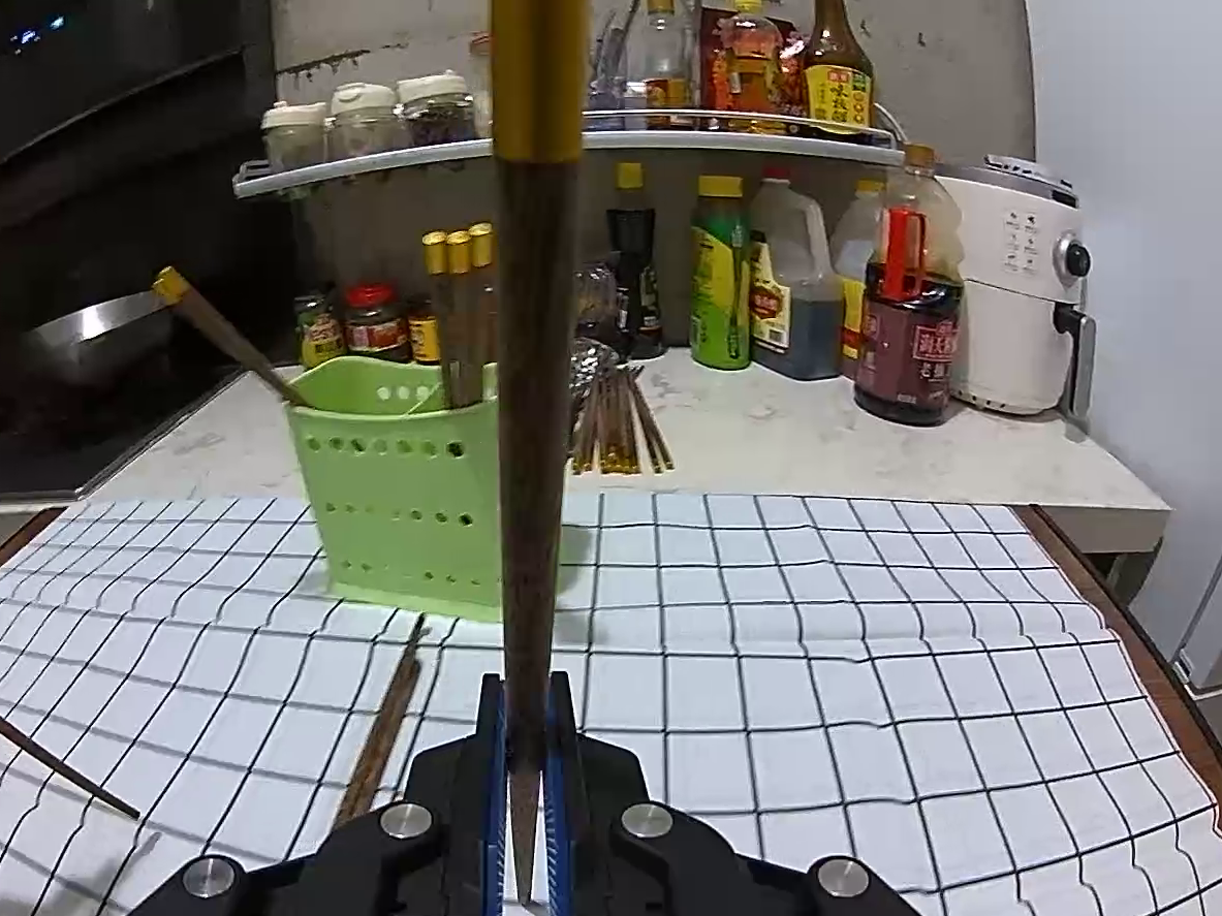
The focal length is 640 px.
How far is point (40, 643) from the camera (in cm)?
36.0
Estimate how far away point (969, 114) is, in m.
0.561
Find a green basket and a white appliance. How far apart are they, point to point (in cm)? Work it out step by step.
Green basket: pixel (401, 473), depth ~ 33.2 cm
White appliance: pixel (1021, 347), depth ~ 53.5 cm
Difference in the image plane ~ 65.8 cm
Depth difference = 53.5 - 33.2 = 20.3 cm
Straight-line distance = sqrt(difference in the image plane**2 + depth difference**2) = sqrt(65.8**2 + 20.3**2) = 68.9 cm
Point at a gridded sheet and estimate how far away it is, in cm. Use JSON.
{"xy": [895, 688], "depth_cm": 28.7}
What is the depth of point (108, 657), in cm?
34.8
